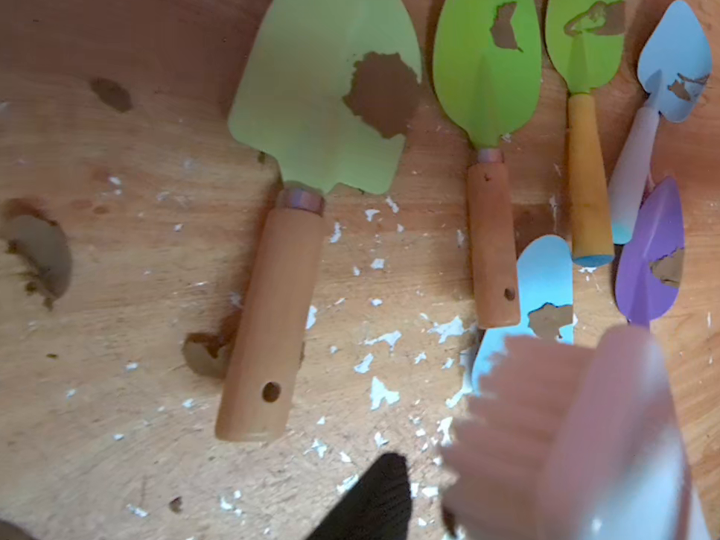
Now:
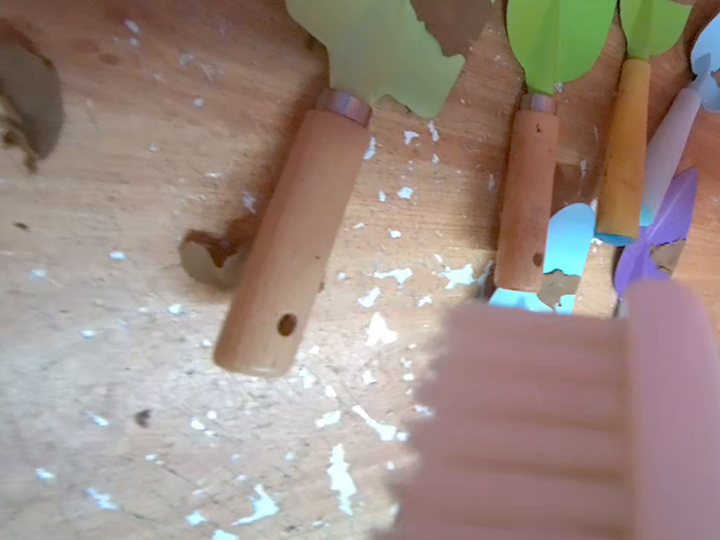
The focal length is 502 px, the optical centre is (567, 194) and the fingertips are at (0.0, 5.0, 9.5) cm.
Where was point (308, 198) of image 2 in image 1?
[274, 283]
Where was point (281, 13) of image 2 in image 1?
[231, 140]
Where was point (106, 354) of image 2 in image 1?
[135, 452]
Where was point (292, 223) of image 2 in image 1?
[263, 307]
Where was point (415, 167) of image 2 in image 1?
[382, 239]
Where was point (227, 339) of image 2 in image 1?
[223, 415]
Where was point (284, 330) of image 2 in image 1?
[269, 397]
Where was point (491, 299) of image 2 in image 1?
[482, 342]
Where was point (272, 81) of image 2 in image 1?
[236, 196]
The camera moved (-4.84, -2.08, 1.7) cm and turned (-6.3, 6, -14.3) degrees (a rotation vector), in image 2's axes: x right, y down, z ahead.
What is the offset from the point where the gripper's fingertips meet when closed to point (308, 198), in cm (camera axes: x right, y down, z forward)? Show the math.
In image 1: (274, 283)
Lens distortion: small
Corrected for the turn = (274, 283) rotated by (6.3, -6, 14.3) degrees = (194, 145)
Parallax in x = 194 - 308 = -114 px
Pixels from centre = 194 - 567 = -373 px
Depth = (focal length * move right - pixels from centre * move ahead) / parallax = (502 * (-4.84) - (-373) * 1.7) / (-114) = (-2429.68 - (-634.1)) / (-114) = -1795.58 / (-114) = 15.8 cm
Right of the camera = (x - centre x) * depth / focal length = (308 - 567) * 15.8 / 502 = -8.2 cm
Down from the camera = (y - centre y) * depth / focal length = (198 - 194) * 15.8 / 502 = 0.1 cm
Offset = (right, down, depth) - fingertips = (-8.2, 0.1, 15.8) - (0.0, 5.0, 9.5) = (-8.2, -4.9, 6.3) cm
If I closed now, would that point be between the fingertips? no
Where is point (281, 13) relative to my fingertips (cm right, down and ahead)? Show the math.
In image 1: (231, 140)
Lens distortion: small
Corrected for the turn = (231, 140) rotated by (6.3, -6, 14.3) degrees = (172, -21)
Parallax in x = 172 - 281 = -109 px
Pixels from centre = 172 - 567 = -395 px
Depth = (focal length * move right - pixels from centre * move ahead) / parallax = (502 * (-4.84) - (-395) * 1.7) / (-109) = (-2429.68 - (-671.5)) / (-109) = -1758.18 / (-109) = 16.1 cm
Right of the camera: about -9.2 cm
Down from the camera: about -5.5 cm
Offset = (right, down, depth) - fingertips = (-9.2, -5.5, 16.1) - (0.0, 5.0, 9.5) = (-9.2, -10.5, 6.6) cm
If I closed now, would that point be between the fingertips? no
